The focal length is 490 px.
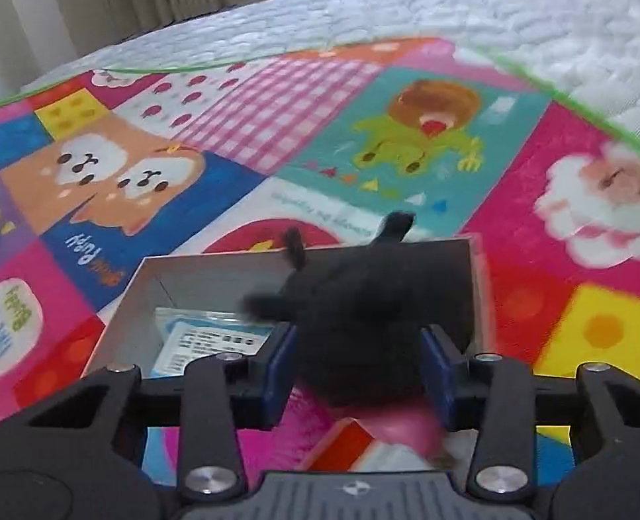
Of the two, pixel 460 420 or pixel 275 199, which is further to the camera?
pixel 275 199

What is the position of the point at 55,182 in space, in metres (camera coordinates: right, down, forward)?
(-0.347, -0.093, 0.573)

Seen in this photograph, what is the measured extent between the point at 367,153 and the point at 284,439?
28.7cm

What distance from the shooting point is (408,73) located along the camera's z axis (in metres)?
0.499

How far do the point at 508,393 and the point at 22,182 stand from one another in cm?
67.5

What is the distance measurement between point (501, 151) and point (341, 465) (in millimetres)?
287

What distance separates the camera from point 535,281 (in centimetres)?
28.1

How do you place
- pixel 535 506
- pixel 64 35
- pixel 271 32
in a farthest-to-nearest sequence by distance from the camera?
pixel 64 35 → pixel 271 32 → pixel 535 506

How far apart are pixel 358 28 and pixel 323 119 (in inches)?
13.69

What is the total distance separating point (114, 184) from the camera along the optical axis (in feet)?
1.726

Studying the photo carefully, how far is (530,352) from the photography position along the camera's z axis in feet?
0.817

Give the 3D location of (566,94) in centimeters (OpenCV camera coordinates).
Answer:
(22.7, -15.0, 39.5)

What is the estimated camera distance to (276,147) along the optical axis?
478 millimetres

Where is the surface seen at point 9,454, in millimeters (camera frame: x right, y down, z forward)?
(-46, 29, 58)

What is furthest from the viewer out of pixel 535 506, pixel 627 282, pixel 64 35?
pixel 64 35

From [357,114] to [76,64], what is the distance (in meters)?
1.033

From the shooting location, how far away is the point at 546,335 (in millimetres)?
253

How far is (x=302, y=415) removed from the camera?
223 mm

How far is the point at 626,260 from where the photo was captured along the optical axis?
0.863 feet

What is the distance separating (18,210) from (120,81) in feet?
1.017

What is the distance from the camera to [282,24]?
34.32 inches

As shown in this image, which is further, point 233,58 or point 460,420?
point 233,58

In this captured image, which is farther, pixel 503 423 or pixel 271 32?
pixel 271 32
